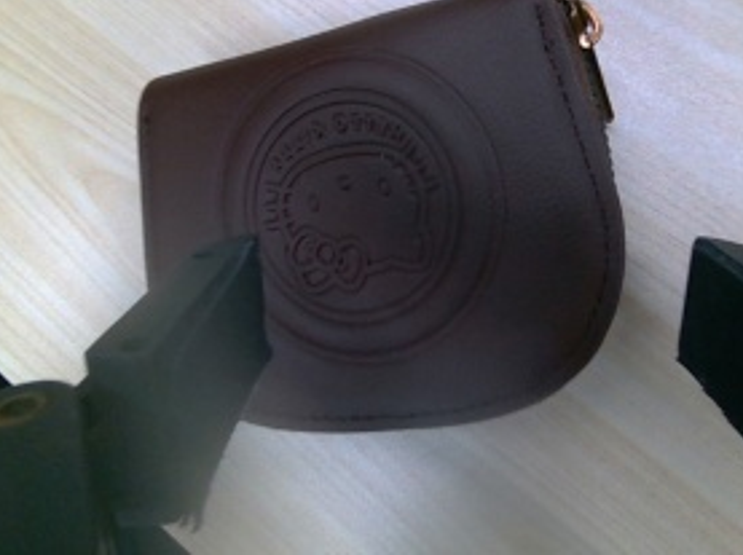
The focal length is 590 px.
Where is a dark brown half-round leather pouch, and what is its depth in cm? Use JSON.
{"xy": [387, 146], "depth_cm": 11.8}
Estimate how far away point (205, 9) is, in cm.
15.9
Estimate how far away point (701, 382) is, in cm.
9.0
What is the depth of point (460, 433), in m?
0.15
